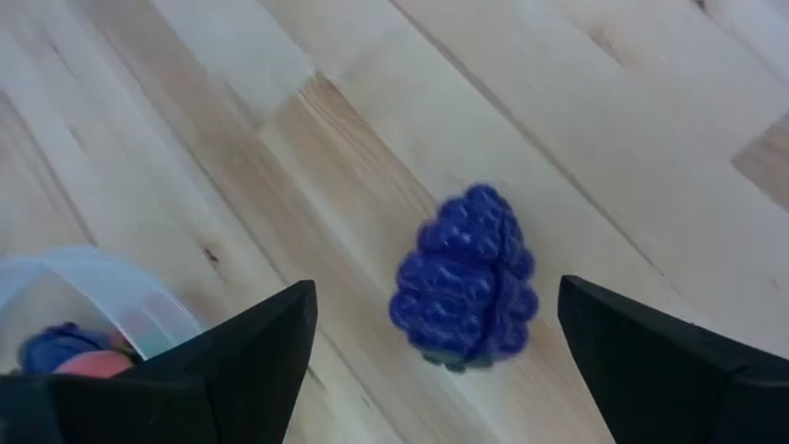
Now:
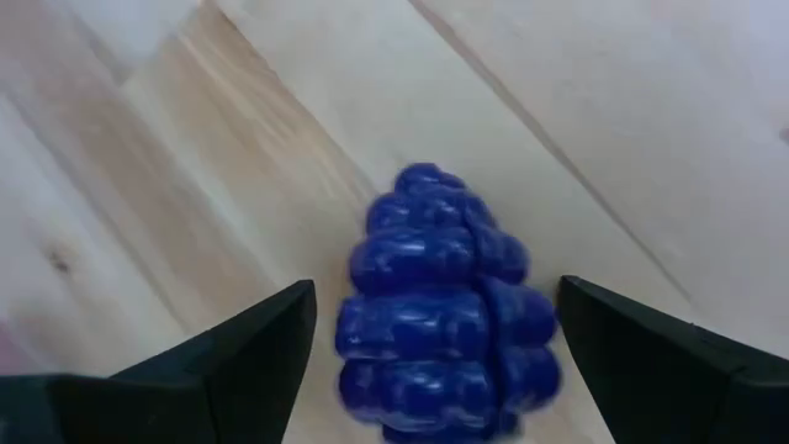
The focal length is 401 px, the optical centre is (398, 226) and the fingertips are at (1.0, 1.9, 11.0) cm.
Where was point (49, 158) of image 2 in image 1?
[205, 181]
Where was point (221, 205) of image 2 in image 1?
[324, 213]
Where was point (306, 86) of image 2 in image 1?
[387, 130]
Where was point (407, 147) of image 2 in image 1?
[456, 168]
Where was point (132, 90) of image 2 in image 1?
[264, 134]
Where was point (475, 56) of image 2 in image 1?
[506, 108]
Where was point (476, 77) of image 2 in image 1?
[507, 122]
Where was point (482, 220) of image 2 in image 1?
[512, 233]
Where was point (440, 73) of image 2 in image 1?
[481, 119]
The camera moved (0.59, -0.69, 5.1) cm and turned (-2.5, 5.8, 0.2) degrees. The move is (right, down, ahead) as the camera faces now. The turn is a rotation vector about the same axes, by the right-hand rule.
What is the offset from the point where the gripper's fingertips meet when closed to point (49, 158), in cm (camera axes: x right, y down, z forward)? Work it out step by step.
Same point in image 1: (205, 181)
Lens distortion: small
Corrected for the turn = (205, 181) rotated by (2.5, -5.8, -0.2) degrees = (151, 161)
Shift in x = 151 − 49 = 102 px
Pixels from centre = 151 − 398 = -247 px
Depth = (focal length × move right − pixels from centre × move ahead) / shift = (401 × 0.59 − (-247) × 5.1) / 102 = (236.59 − (-1259.7)) / 102 = 1496.29 / 102 = 14.7 cm
Right of the camera ≈ -13.0 cm
Down from the camera ≈ -2.5 cm
From the fingertips = (right, down, depth) − fingertips = (-13.0, -2.5, 14.7) − (1.0, 1.9, 11.0) = (-14.0, -4.4, 3.7) cm
Would closing now pinch that exact spot? no
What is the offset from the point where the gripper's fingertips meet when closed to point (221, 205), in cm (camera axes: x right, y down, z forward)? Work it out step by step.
Same point in image 1: (324, 213)
Lens distortion: small
Corrected for the turn = (324, 213) rotated by (2.5, -5.8, -0.2) degrees = (281, 195)
Shift in x = 281 − 221 = 60 px
Pixels from centre = 281 − 398 = -117 px
Depth = (focal length × move right − pixels from centre × move ahead) / shift = (401 × 0.59 − (-117) × 5.1) / 60 = (236.59 − (-596.7)) / 60 = 833.29 / 60 = 13.9 cm
Right of the camera = (x − centre x) × depth / focal length = (221 − 398) × 13.9 / 401 = -6.1 cm
Down from the camera = (y − centre y) × depth / focal length = (205 − 226) × 13.9 / 401 = -0.7 cm
From the fingertips = (right, down, depth) − fingertips = (-6.1, -0.7, 13.9) − (1.0, 1.9, 11.0) = (-7.1, -2.6, 2.9) cm
Would closing now pinch that exact spot? no
